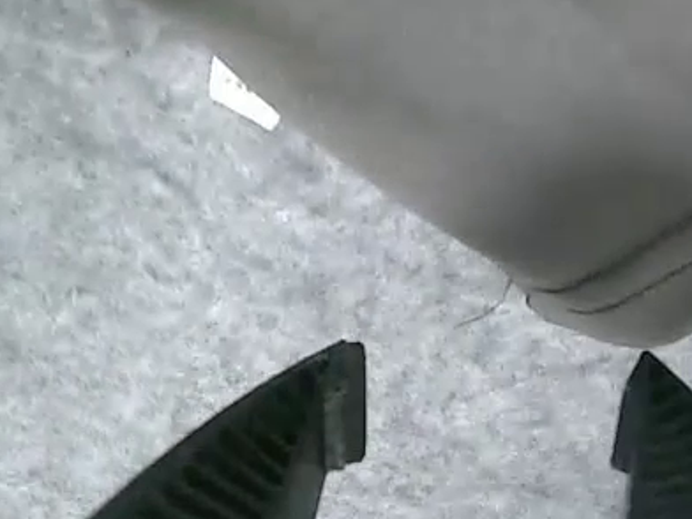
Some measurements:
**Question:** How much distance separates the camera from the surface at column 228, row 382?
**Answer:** 20.4 centimeters.

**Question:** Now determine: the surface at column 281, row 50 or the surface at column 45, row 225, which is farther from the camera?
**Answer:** The surface at column 45, row 225 is further away.

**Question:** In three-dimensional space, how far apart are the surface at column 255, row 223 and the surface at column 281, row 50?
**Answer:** Looks like 4.1 centimeters.

